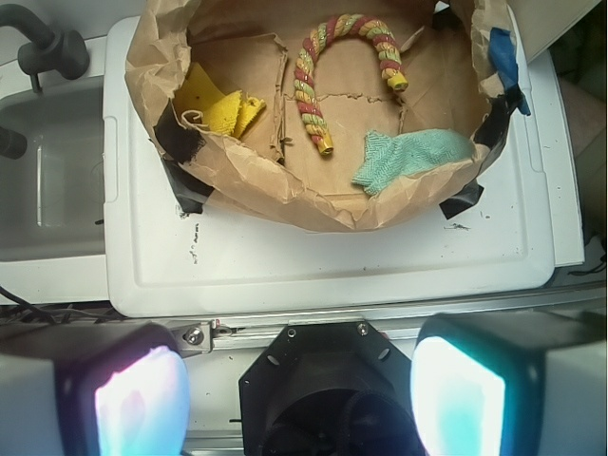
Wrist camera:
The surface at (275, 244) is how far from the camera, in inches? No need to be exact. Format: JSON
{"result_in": 11}
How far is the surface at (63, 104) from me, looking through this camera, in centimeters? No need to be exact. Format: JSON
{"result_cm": 31}
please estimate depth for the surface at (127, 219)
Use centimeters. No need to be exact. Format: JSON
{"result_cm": 29}
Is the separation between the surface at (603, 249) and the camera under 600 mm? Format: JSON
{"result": true}
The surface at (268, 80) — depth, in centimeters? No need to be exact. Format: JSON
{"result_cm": 28}
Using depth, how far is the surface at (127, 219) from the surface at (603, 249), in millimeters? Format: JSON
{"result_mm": 452}
